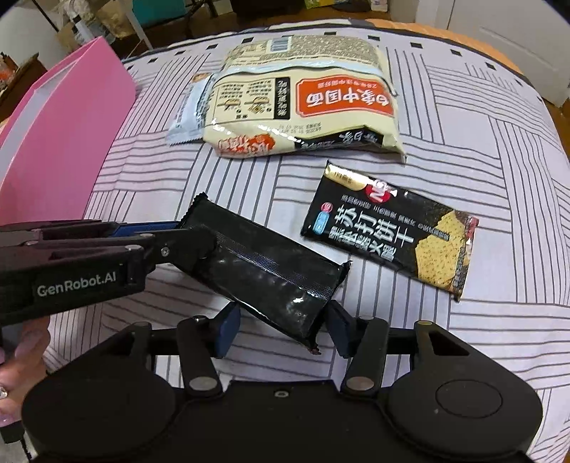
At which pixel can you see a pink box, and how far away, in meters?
(71, 125), 0.189 meters

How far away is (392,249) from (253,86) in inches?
6.38

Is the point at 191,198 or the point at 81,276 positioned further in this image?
the point at 191,198

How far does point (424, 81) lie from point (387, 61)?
0.155ft

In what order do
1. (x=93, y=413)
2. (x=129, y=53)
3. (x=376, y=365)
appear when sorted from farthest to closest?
1. (x=129, y=53)
2. (x=376, y=365)
3. (x=93, y=413)

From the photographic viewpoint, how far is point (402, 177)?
0.18 metres

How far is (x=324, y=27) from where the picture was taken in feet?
0.87

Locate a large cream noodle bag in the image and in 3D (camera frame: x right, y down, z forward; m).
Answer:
[303,100], at (0.017, -0.111, 0.180)

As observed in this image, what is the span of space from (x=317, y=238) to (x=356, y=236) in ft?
0.08

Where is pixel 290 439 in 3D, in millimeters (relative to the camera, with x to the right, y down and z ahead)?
(2, 36, 40)

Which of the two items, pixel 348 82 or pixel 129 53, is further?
pixel 129 53

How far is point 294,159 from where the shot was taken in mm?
197

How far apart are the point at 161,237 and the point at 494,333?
0.22 m

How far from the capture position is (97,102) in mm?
215

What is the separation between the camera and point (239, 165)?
0.677 feet

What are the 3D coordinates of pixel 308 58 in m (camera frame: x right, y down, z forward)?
(0.023, -0.156, 0.180)

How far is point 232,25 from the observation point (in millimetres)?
1051

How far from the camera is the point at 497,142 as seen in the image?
17.2 centimetres

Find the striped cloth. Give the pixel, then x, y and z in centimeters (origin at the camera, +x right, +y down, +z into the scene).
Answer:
(481, 150), at (17.7, -8.5, 17.3)

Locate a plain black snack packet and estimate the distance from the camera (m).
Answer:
[271,271], 0.147 m

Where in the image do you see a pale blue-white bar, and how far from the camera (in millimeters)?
(187, 114), 207 millimeters

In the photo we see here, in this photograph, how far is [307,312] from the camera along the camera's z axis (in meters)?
0.14
